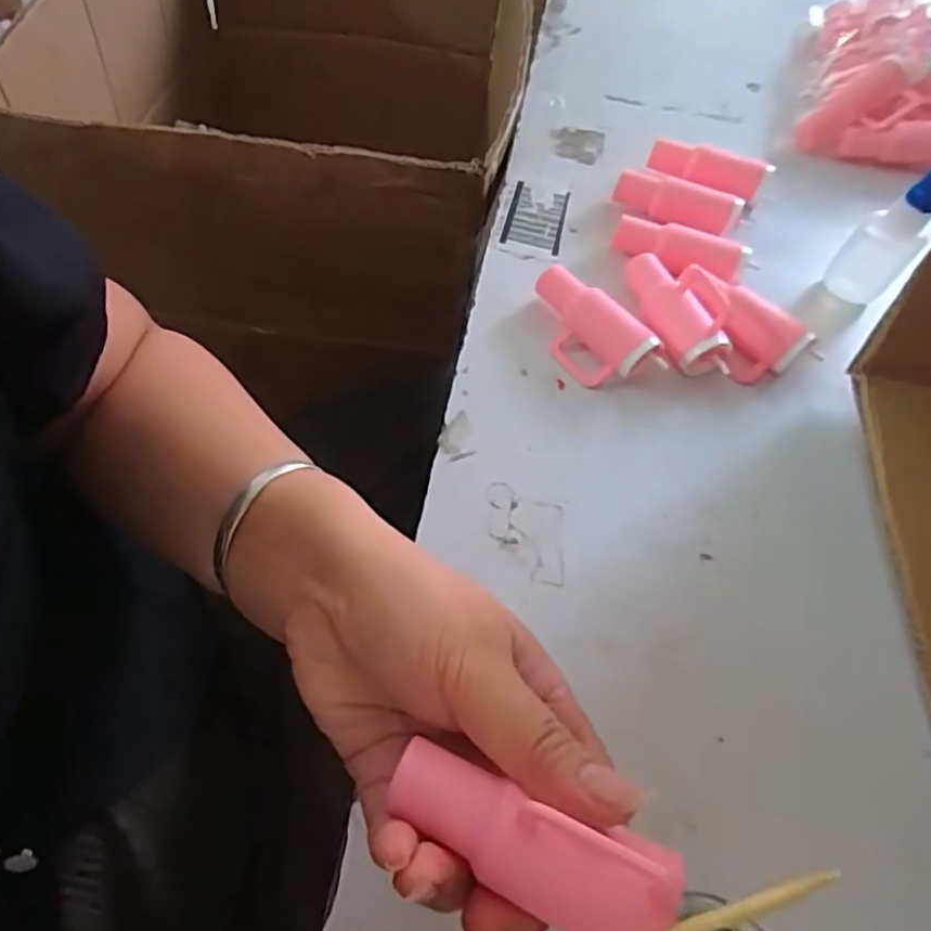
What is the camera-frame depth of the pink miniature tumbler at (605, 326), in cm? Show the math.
Opposite edges: (537, 279), (639, 366)
True size across the view ~ 7.9 cm
Apparent size = sqrt((639 - 537)**2 + (366 - 279)**2) = 134 px
Focal length ~ 700 px
Distance from the camera = focal length * true size / apparent size = 700 * 7.9 / 134 = 41.3 cm
